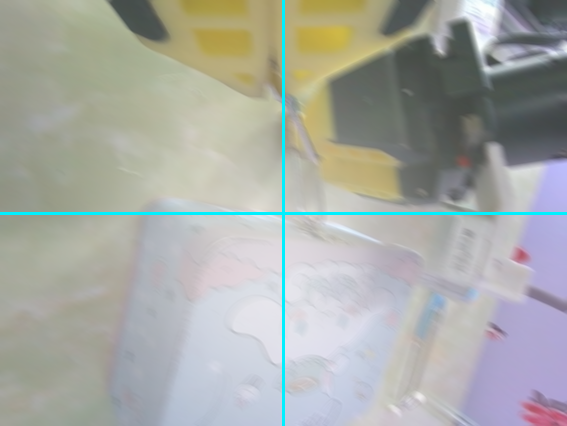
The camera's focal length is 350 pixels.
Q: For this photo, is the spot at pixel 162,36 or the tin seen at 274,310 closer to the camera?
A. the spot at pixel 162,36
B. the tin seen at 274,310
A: A
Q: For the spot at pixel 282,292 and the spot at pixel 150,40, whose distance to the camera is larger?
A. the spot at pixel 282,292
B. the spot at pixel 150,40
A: A
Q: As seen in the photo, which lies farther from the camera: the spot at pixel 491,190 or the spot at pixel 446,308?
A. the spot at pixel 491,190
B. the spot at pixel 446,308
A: B
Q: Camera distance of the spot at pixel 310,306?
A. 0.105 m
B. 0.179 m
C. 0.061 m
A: B
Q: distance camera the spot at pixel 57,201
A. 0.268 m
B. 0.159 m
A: B
